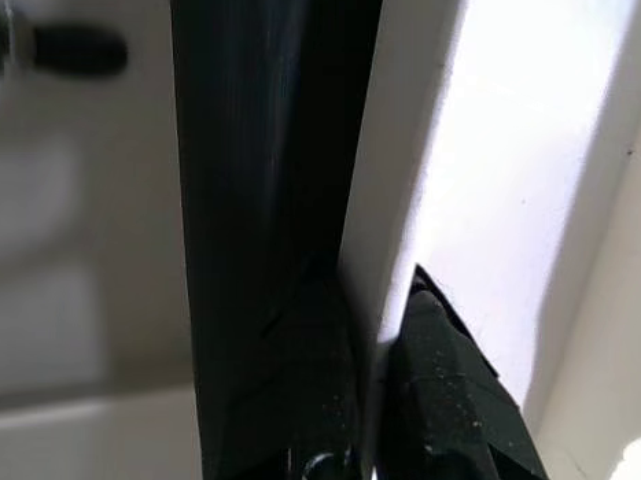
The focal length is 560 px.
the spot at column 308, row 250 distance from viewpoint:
4 inches.
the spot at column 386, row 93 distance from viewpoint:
3 inches.
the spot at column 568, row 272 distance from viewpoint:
5 inches.
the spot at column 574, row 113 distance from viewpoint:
4 inches.
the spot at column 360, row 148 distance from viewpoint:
3 inches.
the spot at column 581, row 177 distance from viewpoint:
5 inches.
